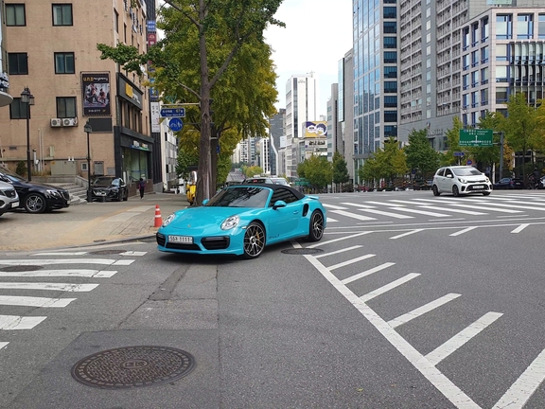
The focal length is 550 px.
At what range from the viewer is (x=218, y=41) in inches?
1144

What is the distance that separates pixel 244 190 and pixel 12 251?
5.19 meters

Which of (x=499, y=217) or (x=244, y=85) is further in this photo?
(x=244, y=85)

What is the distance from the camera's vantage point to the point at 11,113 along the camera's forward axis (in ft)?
123

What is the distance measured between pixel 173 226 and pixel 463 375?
21.2ft

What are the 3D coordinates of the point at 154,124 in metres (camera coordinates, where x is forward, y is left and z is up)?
(49.94, 10.74, 7.29)

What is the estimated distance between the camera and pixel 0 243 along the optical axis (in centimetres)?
1248

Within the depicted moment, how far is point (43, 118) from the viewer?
125 feet

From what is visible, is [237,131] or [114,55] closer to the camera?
[114,55]

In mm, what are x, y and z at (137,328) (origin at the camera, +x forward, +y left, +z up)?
(5589, 1377, -1270)

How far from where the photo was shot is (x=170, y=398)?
12.7 feet

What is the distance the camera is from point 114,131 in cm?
3902

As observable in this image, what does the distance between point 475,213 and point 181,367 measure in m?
16.0

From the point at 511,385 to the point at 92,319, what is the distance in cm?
417

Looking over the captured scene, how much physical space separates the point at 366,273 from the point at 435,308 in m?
2.27

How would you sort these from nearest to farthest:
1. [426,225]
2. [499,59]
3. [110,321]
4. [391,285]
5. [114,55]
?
[110,321], [391,285], [426,225], [114,55], [499,59]

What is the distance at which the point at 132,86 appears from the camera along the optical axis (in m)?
44.9

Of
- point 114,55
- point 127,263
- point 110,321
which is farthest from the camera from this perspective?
point 114,55

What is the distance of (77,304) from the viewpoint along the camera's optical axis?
21.7 ft

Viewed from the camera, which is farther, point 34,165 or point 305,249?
point 34,165

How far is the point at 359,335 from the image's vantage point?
5.32m

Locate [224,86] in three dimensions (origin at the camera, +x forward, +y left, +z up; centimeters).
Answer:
(2661, 232, 572)

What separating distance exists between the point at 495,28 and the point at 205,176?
68214 mm
